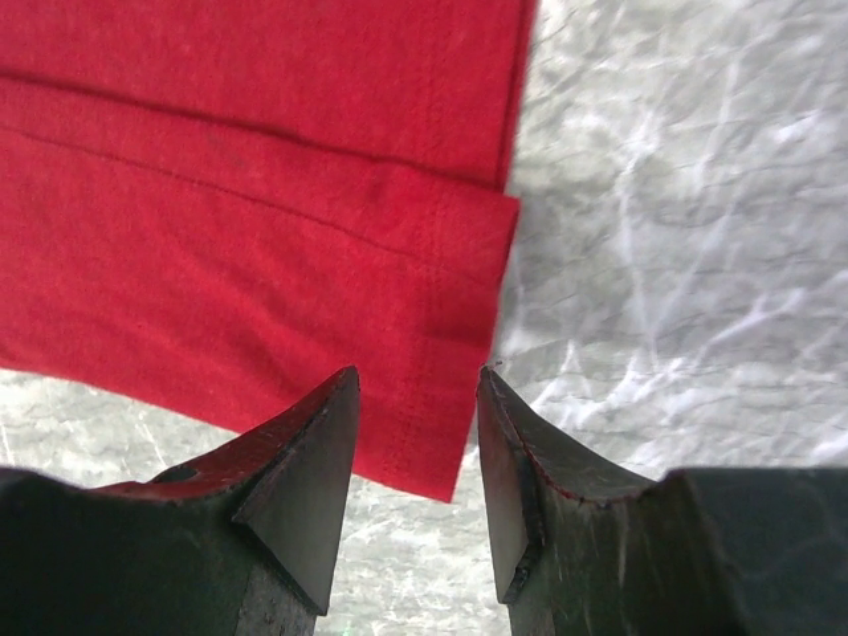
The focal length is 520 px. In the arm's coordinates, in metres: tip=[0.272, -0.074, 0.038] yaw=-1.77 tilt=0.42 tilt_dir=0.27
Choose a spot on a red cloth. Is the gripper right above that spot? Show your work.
Red cloth: at (240, 217)
Going straight down, the gripper lands at: (434, 336)
Gap right in the picture ~ -0.062 m
Gap up in the picture ~ 0.036 m
Picture right, in the arm's axes = (cos(yaw), sin(yaw)) = (cos(-1.77), sin(-1.77)) = (-0.198, -0.980)
Picture up, in the arm's axes = (-sin(yaw), cos(yaw)) = (0.980, -0.198)
Move = gap right * picture right + gap up * picture up = -0.062 * (-0.198, -0.980) + 0.036 * (0.980, -0.198) = (0.048, 0.054) m
Target = tip + move = (0.272, -0.074) + (0.048, 0.054) = (0.320, -0.020) m
Distance to move = sqrt(0.048**2 + 0.054**2) = 0.072 m
Lined up (within 0.02 m)? 0.072 >= 0.02, so no
